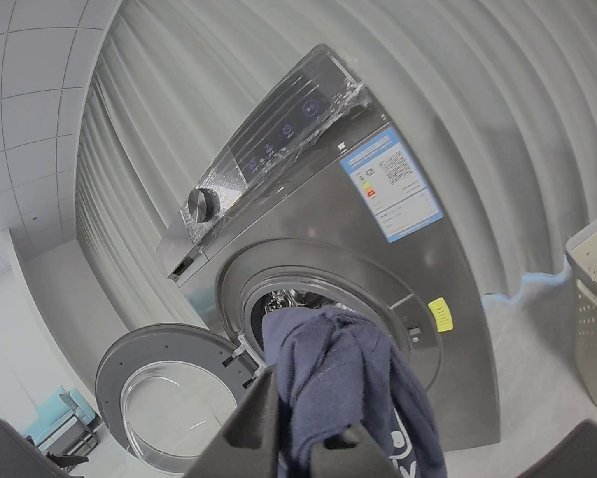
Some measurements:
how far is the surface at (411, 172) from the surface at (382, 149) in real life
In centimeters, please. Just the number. 3.9
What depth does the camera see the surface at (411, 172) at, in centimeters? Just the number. 20.7
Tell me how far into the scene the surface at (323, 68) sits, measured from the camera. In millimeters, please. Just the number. 199
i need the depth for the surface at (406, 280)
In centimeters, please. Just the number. 24.9
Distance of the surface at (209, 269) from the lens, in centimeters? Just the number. 41.2
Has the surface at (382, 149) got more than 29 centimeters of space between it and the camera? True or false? false
